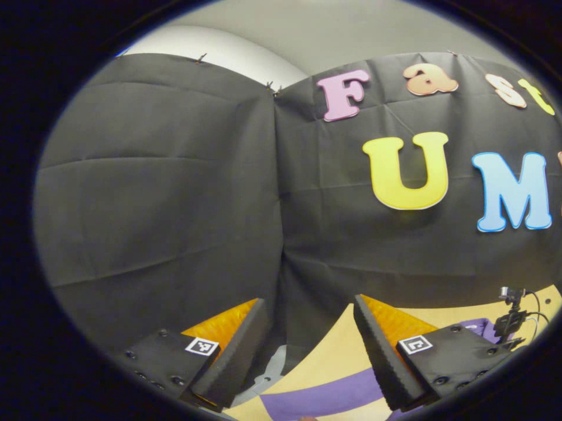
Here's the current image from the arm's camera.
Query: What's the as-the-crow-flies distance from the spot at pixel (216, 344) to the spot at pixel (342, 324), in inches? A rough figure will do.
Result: 28
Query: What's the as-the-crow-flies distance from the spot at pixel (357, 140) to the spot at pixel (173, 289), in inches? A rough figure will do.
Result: 43
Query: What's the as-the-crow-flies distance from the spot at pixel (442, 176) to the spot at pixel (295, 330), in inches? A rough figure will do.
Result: 54
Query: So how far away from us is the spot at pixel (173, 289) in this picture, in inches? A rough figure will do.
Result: 23
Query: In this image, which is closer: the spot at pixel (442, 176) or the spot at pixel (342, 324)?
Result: spot at pixel (442, 176)
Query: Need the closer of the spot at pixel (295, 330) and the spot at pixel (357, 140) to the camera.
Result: spot at pixel (357, 140)
